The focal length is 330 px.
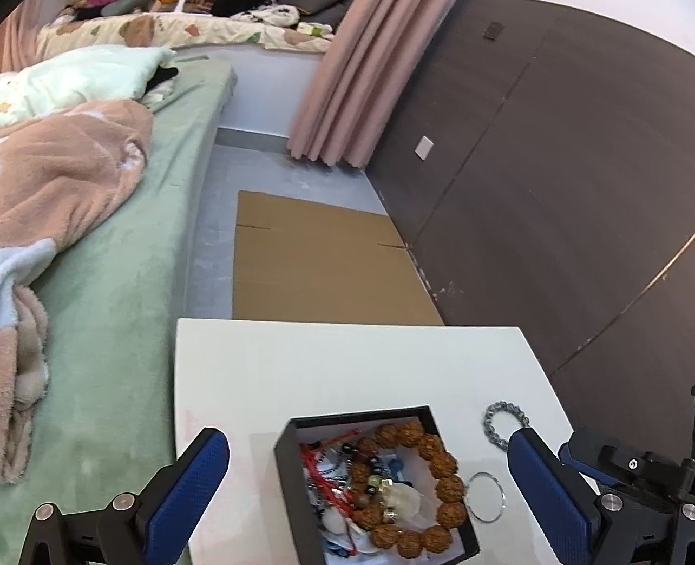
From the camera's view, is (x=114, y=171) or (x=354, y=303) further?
(x=354, y=303)

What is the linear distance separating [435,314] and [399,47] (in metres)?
1.198

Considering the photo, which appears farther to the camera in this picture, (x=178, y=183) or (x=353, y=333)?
(x=178, y=183)

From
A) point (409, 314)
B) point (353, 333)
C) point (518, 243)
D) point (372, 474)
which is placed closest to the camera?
point (372, 474)

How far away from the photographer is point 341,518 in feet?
0.522

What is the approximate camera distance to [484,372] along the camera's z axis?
35.2 centimetres

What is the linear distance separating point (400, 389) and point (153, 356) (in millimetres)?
221

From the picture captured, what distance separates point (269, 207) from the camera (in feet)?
4.051

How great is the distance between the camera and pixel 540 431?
0.313 m

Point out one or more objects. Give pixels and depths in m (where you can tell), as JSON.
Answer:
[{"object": "thin silver bangle", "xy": [486, 498]}, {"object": "dark panelled wall", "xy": [581, 201], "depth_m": 0.669}, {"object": "white table", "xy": [342, 368], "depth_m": 0.289}, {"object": "grey bead bracelet", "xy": [505, 425]}, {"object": "brown bead bracelet", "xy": [446, 482]}, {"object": "pink blanket", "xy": [23, 211]}]

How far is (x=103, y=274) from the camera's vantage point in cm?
26.3

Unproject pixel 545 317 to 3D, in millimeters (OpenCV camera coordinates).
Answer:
(502, 76, 739)

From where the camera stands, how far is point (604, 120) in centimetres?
59.0

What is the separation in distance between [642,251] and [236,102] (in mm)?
1632

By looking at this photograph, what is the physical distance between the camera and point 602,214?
2.004ft

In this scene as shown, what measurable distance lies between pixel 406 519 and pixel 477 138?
115.1cm

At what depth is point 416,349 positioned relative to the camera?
0.340 m

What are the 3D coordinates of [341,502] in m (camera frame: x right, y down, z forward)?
(-0.005, 0.132, 0.170)
